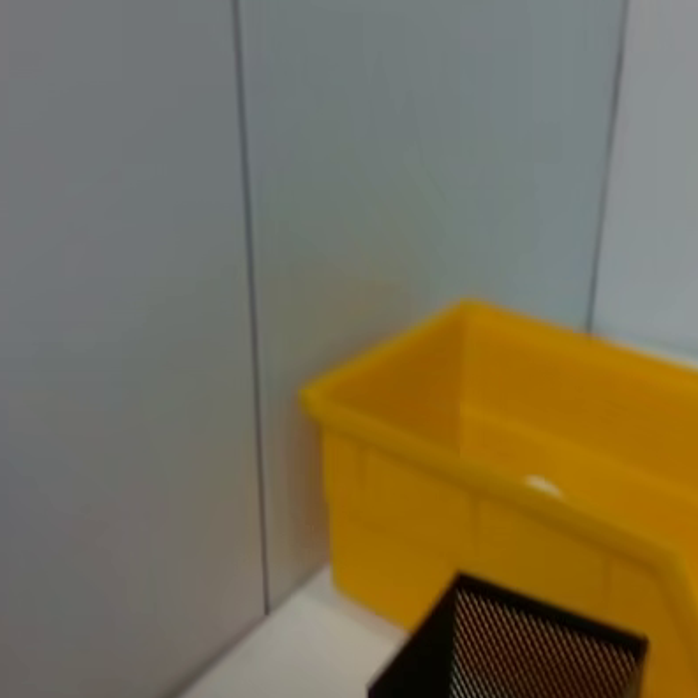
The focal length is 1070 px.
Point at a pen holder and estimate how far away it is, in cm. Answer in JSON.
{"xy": [517, 697], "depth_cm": 40.5}
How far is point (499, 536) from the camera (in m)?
0.455
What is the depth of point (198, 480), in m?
0.465
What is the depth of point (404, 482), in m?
0.481
